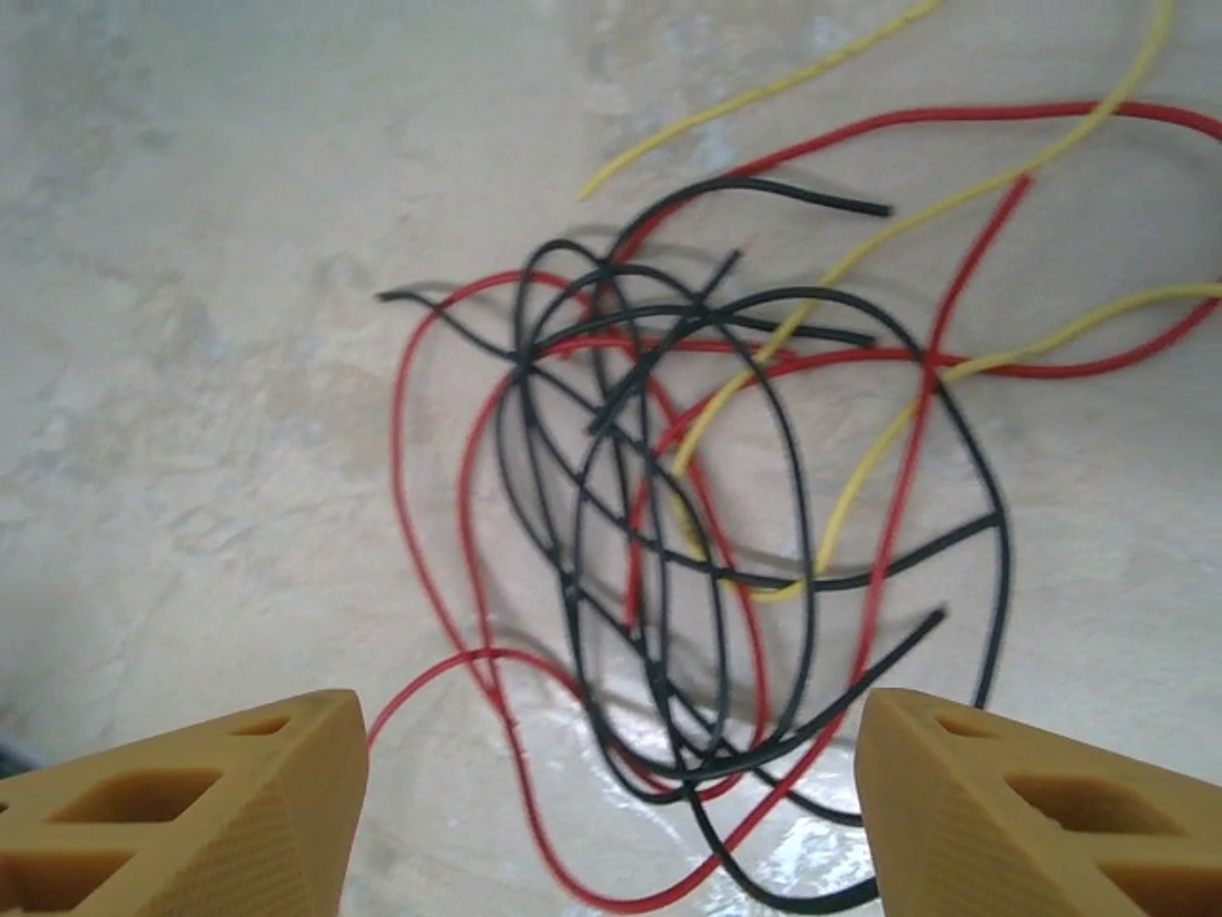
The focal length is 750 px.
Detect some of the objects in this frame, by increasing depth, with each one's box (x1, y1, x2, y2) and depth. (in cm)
yellow wire: [580, 0, 941, 201], 22.7 cm
black wire: [380, 178, 1012, 913], 24.8 cm

